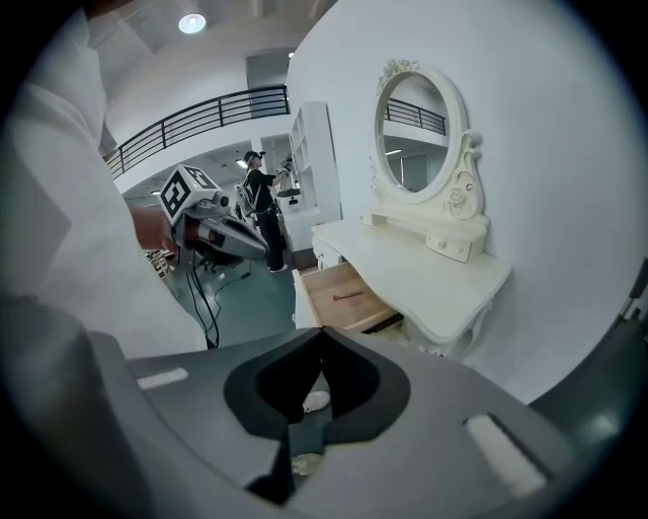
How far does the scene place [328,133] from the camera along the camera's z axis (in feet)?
4.55

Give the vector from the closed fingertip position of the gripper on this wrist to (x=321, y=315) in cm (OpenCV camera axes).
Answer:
(0.4, 15.5, 40.8)

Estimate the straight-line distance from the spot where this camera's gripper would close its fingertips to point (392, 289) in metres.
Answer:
0.33

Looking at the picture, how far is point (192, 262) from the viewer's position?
0.20 meters

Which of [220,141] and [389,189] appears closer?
[389,189]

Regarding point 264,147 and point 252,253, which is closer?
point 252,253

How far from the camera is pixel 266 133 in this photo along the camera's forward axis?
332.8cm

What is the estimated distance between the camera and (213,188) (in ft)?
0.66

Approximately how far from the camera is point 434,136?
477 millimetres

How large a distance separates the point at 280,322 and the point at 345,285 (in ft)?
3.67

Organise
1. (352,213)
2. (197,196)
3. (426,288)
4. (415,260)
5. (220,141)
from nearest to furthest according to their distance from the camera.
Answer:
(197,196) → (426,288) → (415,260) → (352,213) → (220,141)

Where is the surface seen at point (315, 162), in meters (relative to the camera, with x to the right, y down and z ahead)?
(-0.075, -1.004, 1.485)

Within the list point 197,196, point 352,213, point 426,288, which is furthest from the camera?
point 352,213

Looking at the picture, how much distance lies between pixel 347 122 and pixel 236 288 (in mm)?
2542

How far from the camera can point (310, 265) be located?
1.40 meters

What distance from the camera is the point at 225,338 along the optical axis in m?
1.35

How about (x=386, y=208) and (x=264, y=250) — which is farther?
(x=386, y=208)

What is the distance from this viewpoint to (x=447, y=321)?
0.24 meters

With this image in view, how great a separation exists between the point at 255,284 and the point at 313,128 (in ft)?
7.19

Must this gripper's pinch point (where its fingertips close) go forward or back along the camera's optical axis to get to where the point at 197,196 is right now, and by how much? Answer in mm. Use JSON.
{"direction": "forward", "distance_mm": 62}

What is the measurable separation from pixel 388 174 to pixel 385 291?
0.74m

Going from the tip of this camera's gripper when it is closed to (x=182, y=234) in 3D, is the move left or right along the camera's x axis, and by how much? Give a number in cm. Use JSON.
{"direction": "left", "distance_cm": 18.6}

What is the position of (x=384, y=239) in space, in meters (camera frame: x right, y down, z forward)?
(0.288, -0.078, 0.679)

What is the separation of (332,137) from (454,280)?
1740 mm

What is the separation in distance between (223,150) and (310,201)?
11.432 feet

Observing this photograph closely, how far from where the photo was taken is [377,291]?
40.2 cm

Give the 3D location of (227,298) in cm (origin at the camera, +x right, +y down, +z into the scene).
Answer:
(-138.0, 61.2, 196.9)
